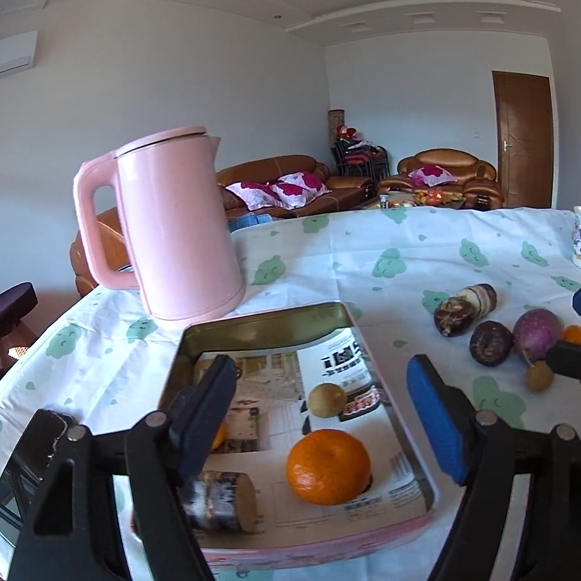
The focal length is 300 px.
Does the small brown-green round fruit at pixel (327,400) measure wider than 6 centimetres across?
no
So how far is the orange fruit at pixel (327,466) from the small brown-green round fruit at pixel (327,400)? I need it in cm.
6.4
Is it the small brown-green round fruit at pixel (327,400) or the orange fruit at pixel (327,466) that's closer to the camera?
orange fruit
